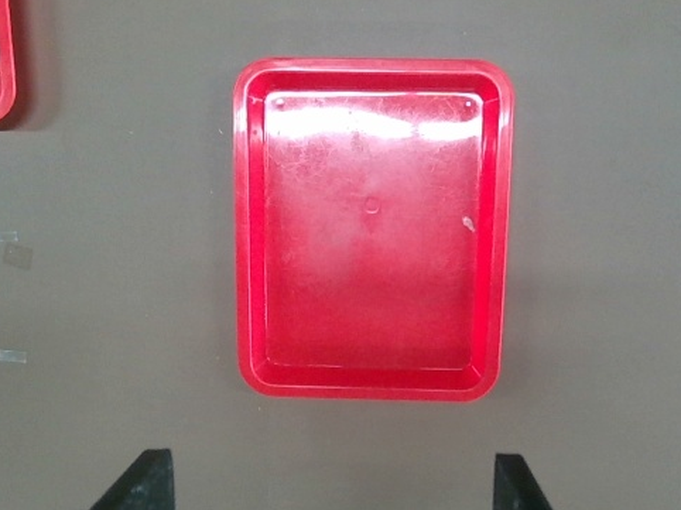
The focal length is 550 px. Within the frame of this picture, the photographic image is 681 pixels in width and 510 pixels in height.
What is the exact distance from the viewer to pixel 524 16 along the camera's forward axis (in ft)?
1.71

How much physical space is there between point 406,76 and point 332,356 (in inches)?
11.56

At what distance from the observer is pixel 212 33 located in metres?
0.55

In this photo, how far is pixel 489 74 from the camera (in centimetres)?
50.3

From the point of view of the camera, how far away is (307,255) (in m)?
0.57

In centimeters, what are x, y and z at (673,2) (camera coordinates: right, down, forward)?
(32.0, -24.3, 50.7)

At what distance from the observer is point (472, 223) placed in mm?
552

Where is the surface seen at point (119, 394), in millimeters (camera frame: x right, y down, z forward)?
(-243, 155, 614)

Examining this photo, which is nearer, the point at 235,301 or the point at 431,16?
the point at 431,16

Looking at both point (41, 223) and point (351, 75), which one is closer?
point (351, 75)

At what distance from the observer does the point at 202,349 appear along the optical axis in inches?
23.54

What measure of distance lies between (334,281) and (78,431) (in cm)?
33.8

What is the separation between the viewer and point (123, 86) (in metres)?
0.57

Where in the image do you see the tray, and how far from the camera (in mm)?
(368,229), 563 mm

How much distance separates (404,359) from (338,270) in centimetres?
11.8

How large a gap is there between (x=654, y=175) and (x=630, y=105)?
0.07m

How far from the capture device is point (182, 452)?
61.6 cm

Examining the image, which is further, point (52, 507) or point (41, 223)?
point (52, 507)
